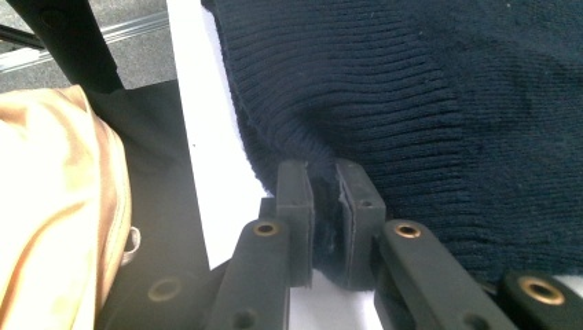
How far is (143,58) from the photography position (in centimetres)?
111.3

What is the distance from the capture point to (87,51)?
1.234 ft

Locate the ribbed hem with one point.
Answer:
(327,206)

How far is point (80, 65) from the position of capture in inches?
15.24

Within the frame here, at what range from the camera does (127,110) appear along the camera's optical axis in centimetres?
27.1

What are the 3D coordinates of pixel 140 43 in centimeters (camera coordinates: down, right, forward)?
(-46.7, -58.0, 114.8)

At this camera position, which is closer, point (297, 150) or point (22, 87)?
point (297, 150)

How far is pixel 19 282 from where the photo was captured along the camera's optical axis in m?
0.165

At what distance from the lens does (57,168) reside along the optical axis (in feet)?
0.663

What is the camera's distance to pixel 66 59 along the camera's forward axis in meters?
0.379

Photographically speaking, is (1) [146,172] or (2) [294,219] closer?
(2) [294,219]

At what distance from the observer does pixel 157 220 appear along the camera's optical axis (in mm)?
226

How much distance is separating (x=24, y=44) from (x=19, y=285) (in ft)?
4.430

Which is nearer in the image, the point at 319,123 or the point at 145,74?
the point at 319,123

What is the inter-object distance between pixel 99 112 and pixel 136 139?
0.150ft

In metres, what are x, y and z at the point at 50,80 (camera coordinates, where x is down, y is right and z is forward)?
(-0.304, -0.875, 1.076)

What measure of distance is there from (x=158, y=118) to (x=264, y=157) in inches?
7.37

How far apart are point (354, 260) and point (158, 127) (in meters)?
0.240
